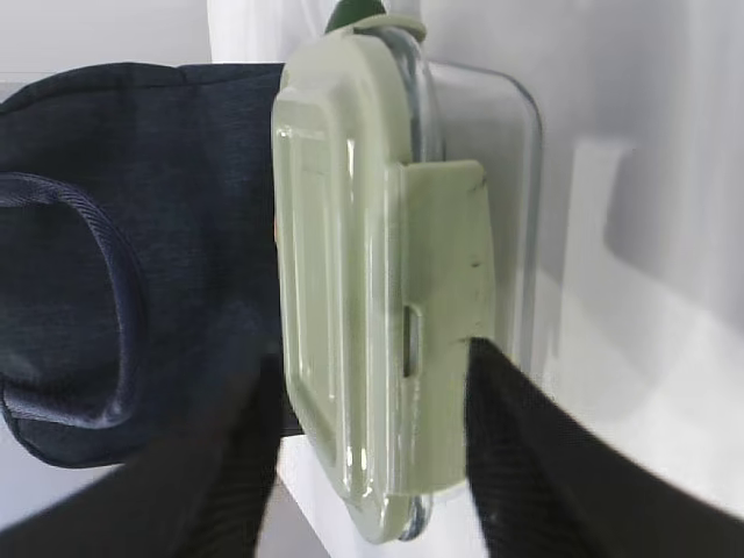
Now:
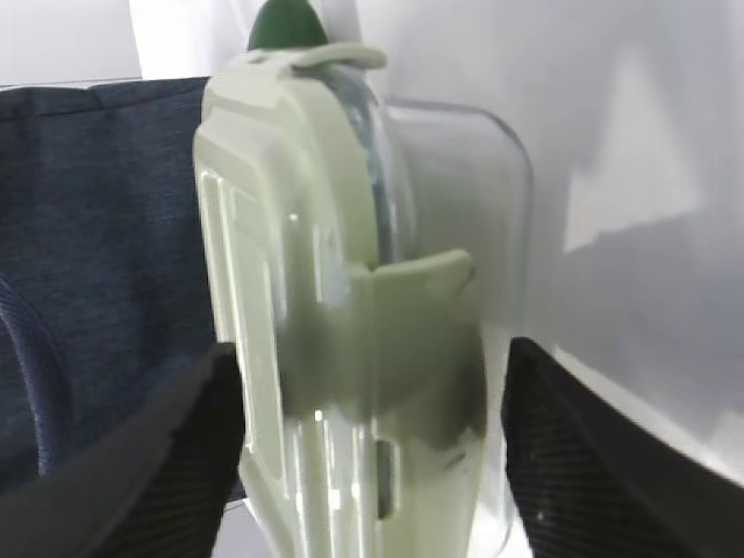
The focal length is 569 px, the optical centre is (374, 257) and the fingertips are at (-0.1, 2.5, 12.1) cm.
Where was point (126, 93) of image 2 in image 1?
[207, 73]
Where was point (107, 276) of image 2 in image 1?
[182, 225]
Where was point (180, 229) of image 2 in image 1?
[246, 191]
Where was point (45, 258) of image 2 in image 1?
[132, 207]
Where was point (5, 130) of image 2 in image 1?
[108, 97]
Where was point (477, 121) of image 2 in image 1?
[498, 81]
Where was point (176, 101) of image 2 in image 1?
[249, 83]
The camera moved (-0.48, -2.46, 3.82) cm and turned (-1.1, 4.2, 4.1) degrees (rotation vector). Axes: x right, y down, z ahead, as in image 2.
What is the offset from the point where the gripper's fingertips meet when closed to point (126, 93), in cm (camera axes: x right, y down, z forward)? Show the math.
Same point in image 1: (207, 73)
Lens distortion: small
With the camera's turn undone = (207, 73) rotated by (1.1, -4.2, -4.1) degrees = (146, 70)
Shift in y = 70 − 93 = -23 px
Pixels from centre = 70 − 257 = -187 px
Depth = (focal length × move down − pixels from centre × move ahead) / shift = (569 × (-2.46) − (-187) × 3.82) / (-23) = (-1399.74 − (-714.34)) / (-23) = -685.4 / (-23) = 29.8 cm
Right of the camera = (x − centre x) × depth / focal length = (126 − 374) × 29.8 / 569 = -13.0 cm
Down from the camera = (y − centre y) × depth / focal length = (93 − 257) × 29.8 / 569 = -8.6 cm
Offset = (right, down, depth) − fingertips = (-13.0, -8.6, 29.8) − (-0.1, 2.5, 12.1) = (-12.9, -11.1, 17.7) cm
Between the fingers? no
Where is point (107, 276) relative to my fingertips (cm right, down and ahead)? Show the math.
Same point in image 1: (182, 225)
Lens distortion: small
With the camera's turn undone = (182, 225) rotated by (1.1, -4.2, -4.1) degrees = (132, 229)
Shift in y = 229 − 276 = -47 px
Pixels from centre = 229 − 257 = -28 px
Depth = (focal length × move down − pixels from centre × move ahead) / shift = (569 × (-2.46) − (-28) × 3.82) / (-47) = (-1399.74 − (-106.96)) / (-47) = -1292.78 / (-47) = 27.5 cm
Right of the camera ≈ -12.7 cm
Down from the camera ≈ 0.9 cm
Offset = (right, down, depth) − fingertips = (-12.7, 0.9, 27.5) − (-0.1, 2.5, 12.1) = (-12.6, -1.6, 15.4) cm
Between the fingers? no
